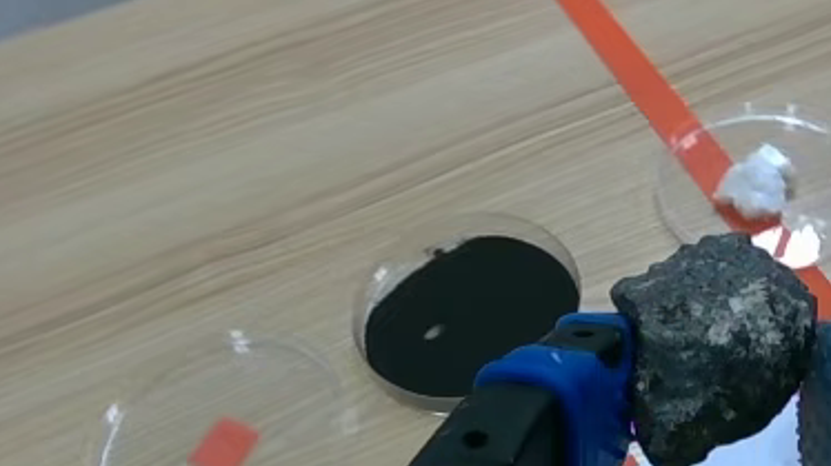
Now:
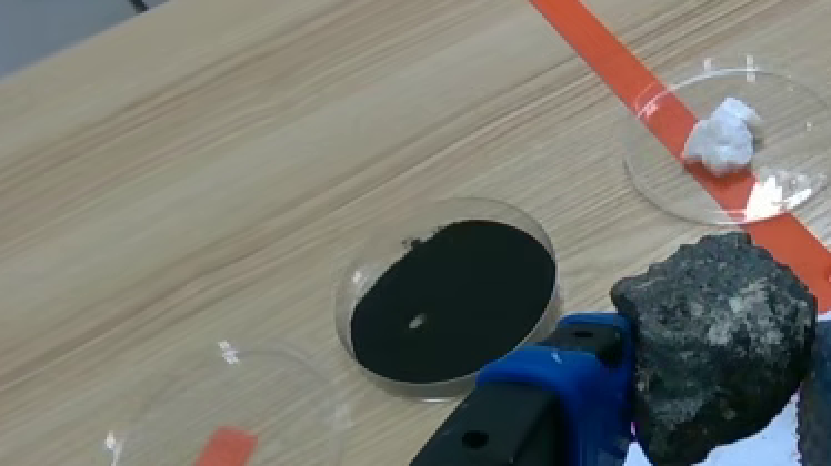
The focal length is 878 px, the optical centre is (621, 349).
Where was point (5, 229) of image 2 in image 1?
[17, 188]
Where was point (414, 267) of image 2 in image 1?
[435, 277]
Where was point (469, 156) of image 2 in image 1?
[500, 171]
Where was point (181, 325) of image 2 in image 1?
[191, 308]
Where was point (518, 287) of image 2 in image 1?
[539, 308]
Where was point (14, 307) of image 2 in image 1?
[19, 269]
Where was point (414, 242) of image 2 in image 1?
[437, 252]
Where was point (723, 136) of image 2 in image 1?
[757, 182]
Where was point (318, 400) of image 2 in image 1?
[326, 401]
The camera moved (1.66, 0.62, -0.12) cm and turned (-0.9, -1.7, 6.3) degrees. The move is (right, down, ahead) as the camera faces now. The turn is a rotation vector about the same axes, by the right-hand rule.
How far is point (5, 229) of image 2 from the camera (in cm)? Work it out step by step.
Match in image 1: (17, 188)
Lens distortion: too large to triangulate
Depth: about 40.3 cm
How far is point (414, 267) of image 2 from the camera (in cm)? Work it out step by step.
Match in image 1: (435, 277)
Lens distortion: small
With the camera's turn undone = (435, 277) rotated by (0.9, 1.7, -6.3) degrees = (454, 283)
Shift in x = 454 - 414 = 40 px
Pixels from centre = 454 - 621 = -167 px
Depth = (focal length * move right - pixels from centre * move ahead) / shift = (878 * 1.66 - (-167) * (-0.12)) / 40 = (1457.48 - 20.04) / 40 = 1437.44 / 40 = 35.9 cm
